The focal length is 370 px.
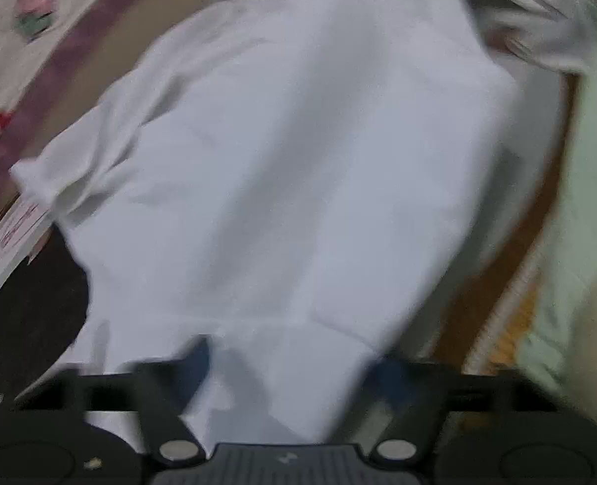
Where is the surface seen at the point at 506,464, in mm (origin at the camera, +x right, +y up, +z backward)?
(40, -41, -52)

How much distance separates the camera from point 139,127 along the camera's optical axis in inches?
12.21

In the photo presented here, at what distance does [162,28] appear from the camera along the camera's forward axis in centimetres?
47.1

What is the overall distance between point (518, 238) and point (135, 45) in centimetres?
54.2

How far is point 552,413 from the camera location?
0.062m

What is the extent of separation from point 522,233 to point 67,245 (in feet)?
1.185

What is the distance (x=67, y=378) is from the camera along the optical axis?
77mm

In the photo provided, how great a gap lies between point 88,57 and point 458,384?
1.837 feet

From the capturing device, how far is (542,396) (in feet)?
0.232

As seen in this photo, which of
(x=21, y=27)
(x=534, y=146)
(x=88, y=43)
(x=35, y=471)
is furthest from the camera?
(x=88, y=43)

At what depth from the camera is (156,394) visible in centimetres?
7.6

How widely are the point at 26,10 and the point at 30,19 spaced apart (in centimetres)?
1.7

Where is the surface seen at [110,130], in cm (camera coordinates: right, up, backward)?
(-17.6, 10.8, -30.5)

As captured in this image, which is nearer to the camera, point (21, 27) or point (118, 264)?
point (118, 264)

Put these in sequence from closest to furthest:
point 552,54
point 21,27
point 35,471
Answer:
point 35,471 < point 552,54 < point 21,27

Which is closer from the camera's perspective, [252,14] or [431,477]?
[431,477]

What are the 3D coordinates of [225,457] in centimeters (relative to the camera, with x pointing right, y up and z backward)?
(-1.3, -3.9, -5.9)

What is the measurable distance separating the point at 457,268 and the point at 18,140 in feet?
1.800

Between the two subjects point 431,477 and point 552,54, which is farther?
point 552,54

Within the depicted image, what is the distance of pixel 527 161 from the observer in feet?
0.685

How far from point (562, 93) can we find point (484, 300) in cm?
22.0

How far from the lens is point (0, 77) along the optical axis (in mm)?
339

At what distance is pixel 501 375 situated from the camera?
0.084 m
